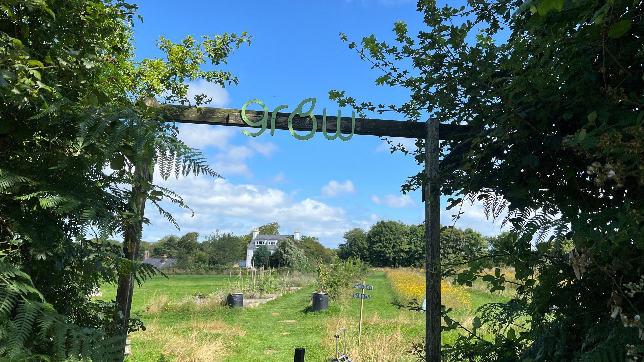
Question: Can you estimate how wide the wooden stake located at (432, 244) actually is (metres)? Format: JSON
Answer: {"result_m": 0.13}

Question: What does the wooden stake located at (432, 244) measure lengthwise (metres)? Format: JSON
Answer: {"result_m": 2.34}

